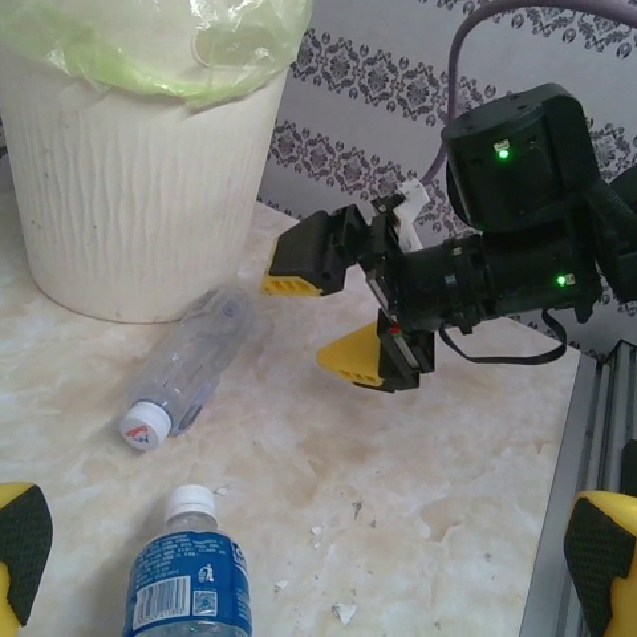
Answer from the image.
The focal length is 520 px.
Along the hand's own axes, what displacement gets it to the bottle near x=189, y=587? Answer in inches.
left 2.3 in, then down 6.1 in, then forward 4.0 in
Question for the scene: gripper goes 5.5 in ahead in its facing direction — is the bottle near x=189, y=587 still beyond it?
no
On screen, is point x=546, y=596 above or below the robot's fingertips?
below
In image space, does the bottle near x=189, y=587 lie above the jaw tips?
no
